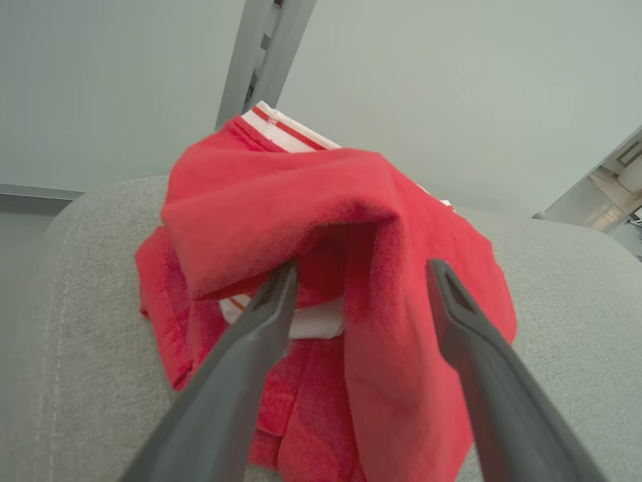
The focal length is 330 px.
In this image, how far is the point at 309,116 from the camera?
21.62 inches

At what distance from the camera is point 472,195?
841 mm

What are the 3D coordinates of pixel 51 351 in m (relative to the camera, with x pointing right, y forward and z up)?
(-0.140, 0.177, -0.057)

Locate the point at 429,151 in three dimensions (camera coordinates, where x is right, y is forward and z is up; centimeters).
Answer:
(23.1, 67.7, 19.0)

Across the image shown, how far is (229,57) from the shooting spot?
451 mm

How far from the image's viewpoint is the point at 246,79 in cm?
48.1

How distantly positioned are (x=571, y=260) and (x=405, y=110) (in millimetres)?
372

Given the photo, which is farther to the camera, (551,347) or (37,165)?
(37,165)

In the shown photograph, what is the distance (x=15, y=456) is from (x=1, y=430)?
24 millimetres

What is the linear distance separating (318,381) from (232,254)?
0.241ft

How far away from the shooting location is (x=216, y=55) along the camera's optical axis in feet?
1.457

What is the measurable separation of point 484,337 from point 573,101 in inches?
33.92

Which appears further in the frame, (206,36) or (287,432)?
(206,36)

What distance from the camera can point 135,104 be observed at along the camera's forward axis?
46.4 cm

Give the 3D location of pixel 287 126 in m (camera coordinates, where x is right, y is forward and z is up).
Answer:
(-0.017, 0.174, 0.060)

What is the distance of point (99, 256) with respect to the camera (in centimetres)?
21.2

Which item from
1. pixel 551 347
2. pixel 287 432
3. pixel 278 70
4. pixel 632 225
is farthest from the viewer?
pixel 632 225

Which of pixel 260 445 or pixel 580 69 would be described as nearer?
pixel 260 445

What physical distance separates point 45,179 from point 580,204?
3331 millimetres

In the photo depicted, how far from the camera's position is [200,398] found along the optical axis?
0.064m

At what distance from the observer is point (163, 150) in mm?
529

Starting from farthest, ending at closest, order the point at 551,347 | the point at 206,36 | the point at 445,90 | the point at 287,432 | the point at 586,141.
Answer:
the point at 586,141
the point at 445,90
the point at 206,36
the point at 551,347
the point at 287,432

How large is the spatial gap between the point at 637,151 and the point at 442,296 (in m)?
5.161
